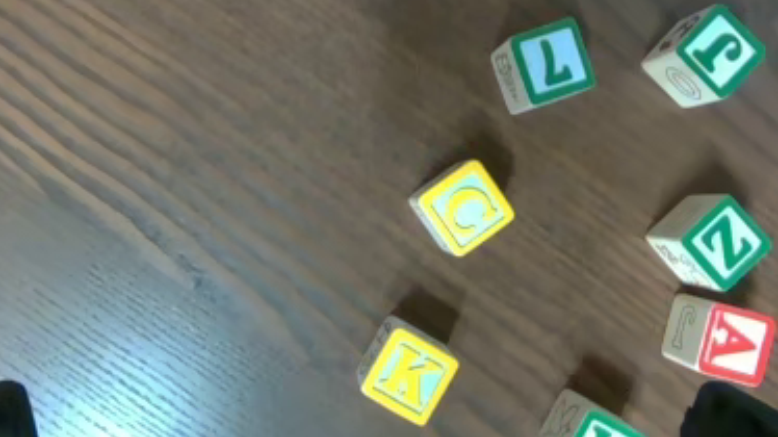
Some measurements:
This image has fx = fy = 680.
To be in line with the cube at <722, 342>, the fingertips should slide 15.3 cm to the right.
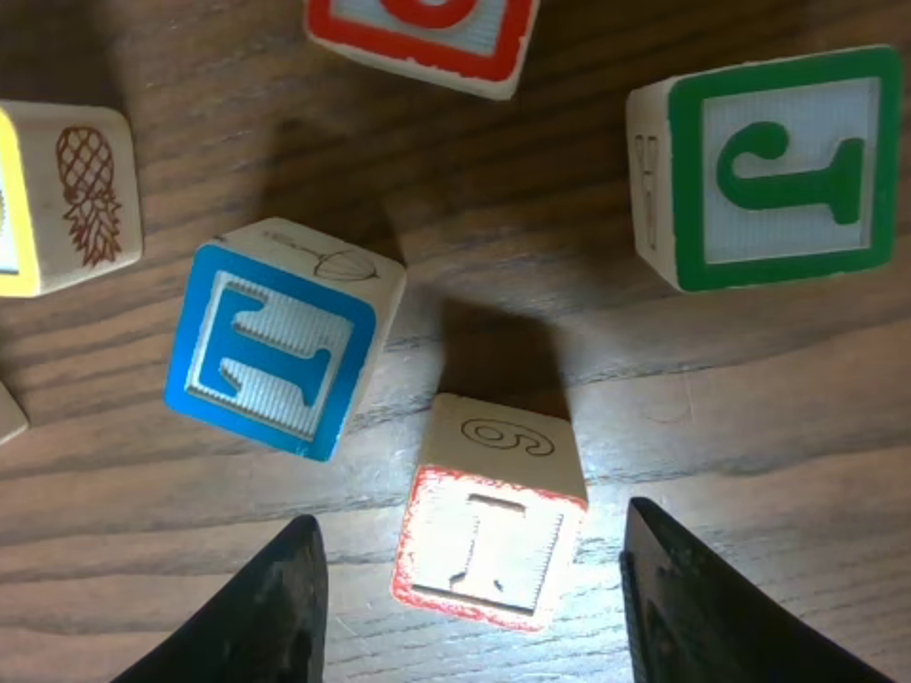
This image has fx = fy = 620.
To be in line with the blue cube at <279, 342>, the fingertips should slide 2.8 cm to the left.
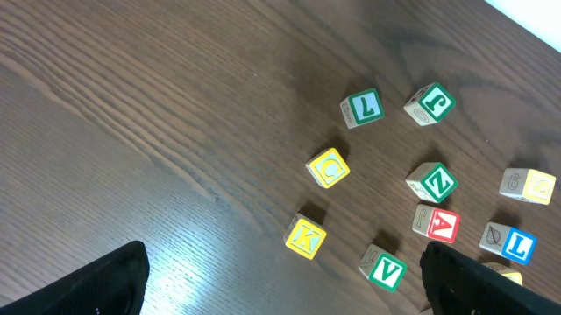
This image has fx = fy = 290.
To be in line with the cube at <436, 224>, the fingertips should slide 15.1 cm to the right.
